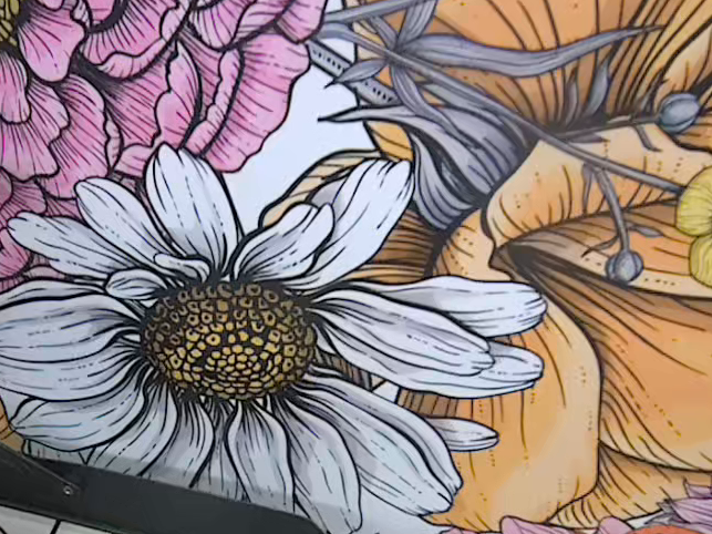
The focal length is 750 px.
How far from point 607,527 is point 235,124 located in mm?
306

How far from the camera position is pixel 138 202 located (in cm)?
39.4

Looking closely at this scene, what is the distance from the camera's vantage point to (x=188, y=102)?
37.0cm

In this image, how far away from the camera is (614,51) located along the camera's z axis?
34.4cm

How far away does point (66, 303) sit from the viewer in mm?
429

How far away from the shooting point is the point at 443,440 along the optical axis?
1.444 ft

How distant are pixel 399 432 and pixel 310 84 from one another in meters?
0.190

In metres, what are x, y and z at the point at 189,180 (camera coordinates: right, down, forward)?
(-0.086, -0.039, 0.387)

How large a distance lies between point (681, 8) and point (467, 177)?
9.4cm

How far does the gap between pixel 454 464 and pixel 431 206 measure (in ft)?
0.501

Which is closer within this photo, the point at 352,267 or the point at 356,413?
the point at 352,267

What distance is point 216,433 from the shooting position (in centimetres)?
46.1

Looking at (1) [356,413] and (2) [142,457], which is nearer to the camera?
(1) [356,413]

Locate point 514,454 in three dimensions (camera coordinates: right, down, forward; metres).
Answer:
(0.089, 0.104, 0.438)

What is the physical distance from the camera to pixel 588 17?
340mm

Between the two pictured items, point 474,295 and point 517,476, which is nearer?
point 474,295

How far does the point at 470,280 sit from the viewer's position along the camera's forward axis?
39.4cm

